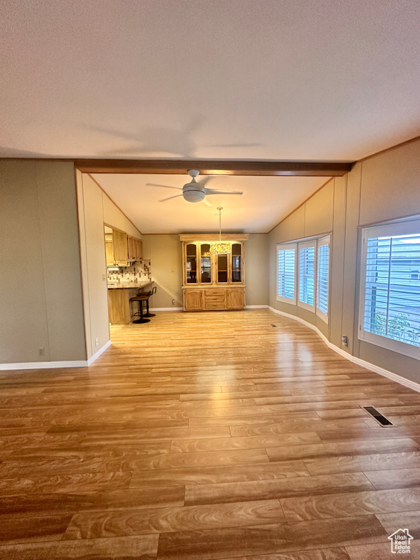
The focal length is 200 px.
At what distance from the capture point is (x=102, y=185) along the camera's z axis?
11.5 ft

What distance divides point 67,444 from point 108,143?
10.0 feet

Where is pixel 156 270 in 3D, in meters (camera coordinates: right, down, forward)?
(-1.73, -0.29, 6.58)

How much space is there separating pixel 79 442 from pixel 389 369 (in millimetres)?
3489

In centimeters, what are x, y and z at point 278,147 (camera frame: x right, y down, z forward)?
(86, -165, 253)

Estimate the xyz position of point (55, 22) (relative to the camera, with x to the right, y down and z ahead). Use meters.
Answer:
(-0.92, -1.53, 1.21)

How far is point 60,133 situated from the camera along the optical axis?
219 centimetres

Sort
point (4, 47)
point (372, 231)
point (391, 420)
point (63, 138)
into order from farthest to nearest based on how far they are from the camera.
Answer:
point (372, 231) → point (63, 138) → point (391, 420) → point (4, 47)

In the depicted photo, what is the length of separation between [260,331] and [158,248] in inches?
159

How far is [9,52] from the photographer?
1361mm

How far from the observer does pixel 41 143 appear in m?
2.38

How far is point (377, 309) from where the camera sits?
2.71 metres

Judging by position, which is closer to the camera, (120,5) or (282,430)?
(120,5)

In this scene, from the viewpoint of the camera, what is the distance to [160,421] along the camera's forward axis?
6.30 feet

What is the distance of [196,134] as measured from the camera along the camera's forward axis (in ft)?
7.38

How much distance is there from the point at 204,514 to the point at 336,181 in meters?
4.27

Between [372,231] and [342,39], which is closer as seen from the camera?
[342,39]

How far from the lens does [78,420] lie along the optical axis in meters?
1.96

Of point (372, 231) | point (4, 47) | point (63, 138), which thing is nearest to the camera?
point (4, 47)

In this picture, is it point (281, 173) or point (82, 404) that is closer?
point (82, 404)

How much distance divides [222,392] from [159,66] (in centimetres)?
301

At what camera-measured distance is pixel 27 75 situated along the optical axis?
4.99 ft

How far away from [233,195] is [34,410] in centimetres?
431
